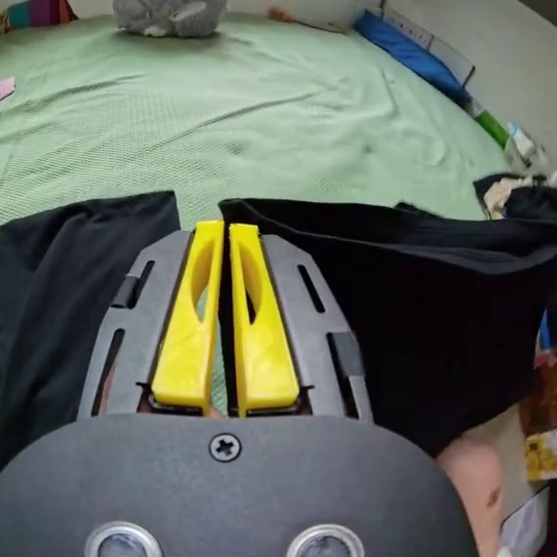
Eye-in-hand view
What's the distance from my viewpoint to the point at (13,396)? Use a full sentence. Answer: The camera sees the point at (13,396) at a depth of 0.199m.
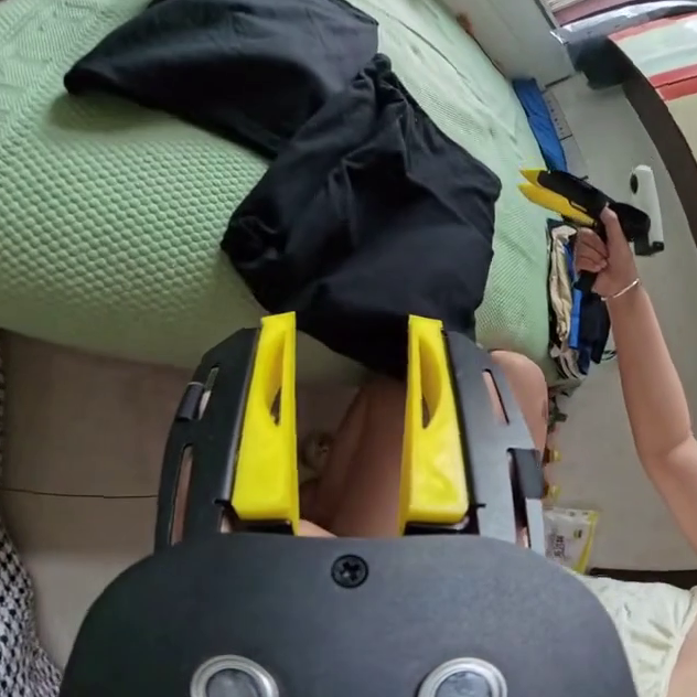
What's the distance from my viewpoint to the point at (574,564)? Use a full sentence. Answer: The camera sees the point at (574,564) at a depth of 1.066m.
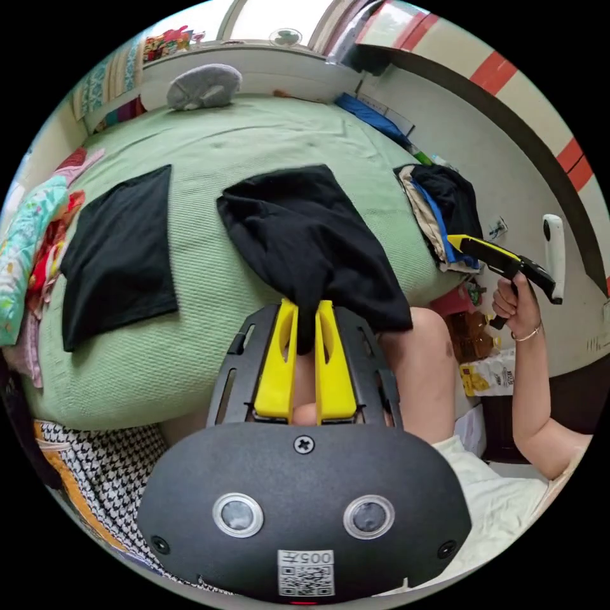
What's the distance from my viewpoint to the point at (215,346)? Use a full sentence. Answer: The camera sees the point at (215,346) at a depth of 0.276m.
